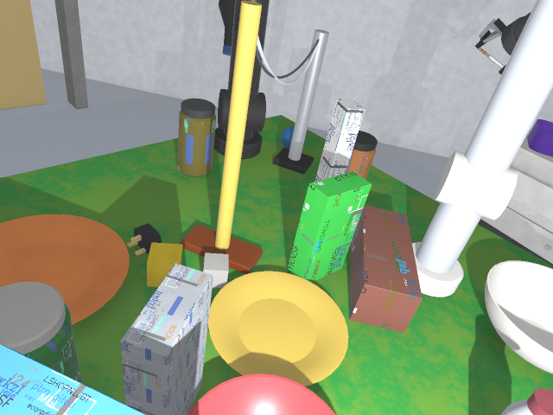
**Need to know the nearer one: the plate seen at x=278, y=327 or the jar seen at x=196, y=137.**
plate

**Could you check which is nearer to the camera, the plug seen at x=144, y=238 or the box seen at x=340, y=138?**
plug

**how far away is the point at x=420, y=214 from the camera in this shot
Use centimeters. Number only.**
83.5

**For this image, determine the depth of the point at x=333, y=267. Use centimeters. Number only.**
63.8

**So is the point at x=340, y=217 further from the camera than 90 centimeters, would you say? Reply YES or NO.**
NO.

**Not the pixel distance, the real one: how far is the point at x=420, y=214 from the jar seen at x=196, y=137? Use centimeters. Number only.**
47.7

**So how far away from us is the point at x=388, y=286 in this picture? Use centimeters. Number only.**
53.5

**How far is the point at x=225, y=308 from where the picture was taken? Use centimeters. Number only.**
53.5

